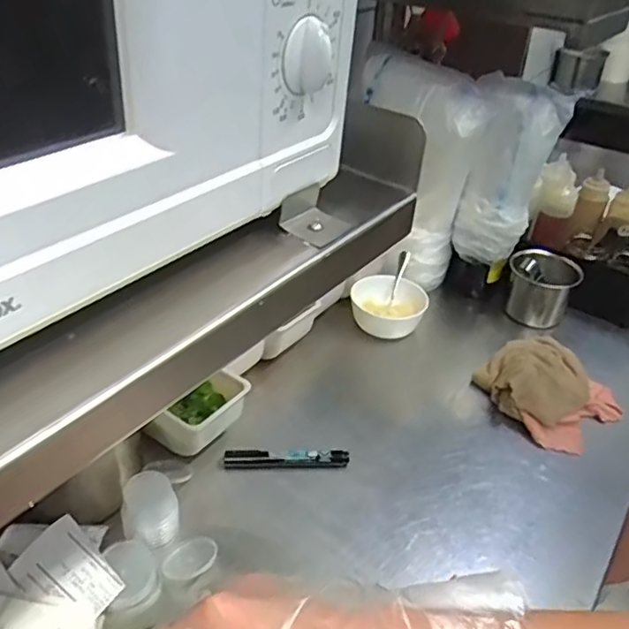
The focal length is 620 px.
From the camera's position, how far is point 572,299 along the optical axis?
923 millimetres

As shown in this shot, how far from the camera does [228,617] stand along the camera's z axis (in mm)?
266

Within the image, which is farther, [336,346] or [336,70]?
[336,346]

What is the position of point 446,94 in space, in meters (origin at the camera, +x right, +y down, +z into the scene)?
(0.174, -0.290, 0.813)

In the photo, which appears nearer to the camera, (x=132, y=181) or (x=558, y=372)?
(x=132, y=181)

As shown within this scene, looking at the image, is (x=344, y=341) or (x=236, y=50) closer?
(x=236, y=50)

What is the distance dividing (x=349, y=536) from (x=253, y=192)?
0.392m

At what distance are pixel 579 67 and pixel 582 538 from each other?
201.4 cm

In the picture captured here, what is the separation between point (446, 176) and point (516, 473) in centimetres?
41.6

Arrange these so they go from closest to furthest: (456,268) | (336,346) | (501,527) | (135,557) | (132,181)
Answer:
1. (132,181)
2. (135,557)
3. (501,527)
4. (336,346)
5. (456,268)

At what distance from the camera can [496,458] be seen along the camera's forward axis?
0.690 meters

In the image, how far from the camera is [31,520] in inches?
21.34

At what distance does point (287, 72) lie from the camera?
32.6 cm

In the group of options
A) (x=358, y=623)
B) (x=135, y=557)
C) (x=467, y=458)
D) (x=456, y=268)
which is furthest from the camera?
(x=456, y=268)

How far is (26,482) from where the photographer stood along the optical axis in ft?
1.011

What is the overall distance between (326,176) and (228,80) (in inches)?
4.20

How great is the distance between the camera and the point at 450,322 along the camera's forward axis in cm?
98.4

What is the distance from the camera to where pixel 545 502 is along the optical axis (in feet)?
2.159

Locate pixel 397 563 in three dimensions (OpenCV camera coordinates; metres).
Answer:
(0.078, 0.236, 0.585)

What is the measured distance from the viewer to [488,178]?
2.848 ft

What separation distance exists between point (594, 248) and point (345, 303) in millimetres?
403

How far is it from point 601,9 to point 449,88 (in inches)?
12.01

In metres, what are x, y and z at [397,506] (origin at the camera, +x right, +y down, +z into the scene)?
(0.087, 0.199, 0.640)
